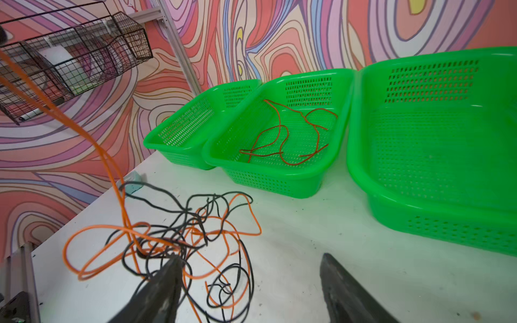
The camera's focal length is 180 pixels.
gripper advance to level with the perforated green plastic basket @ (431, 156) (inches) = 8.3
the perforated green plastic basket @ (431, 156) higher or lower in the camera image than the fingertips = higher
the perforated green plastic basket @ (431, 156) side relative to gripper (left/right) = right
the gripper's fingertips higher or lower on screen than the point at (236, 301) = higher
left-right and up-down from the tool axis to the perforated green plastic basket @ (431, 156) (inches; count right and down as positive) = 12.4, 1.7
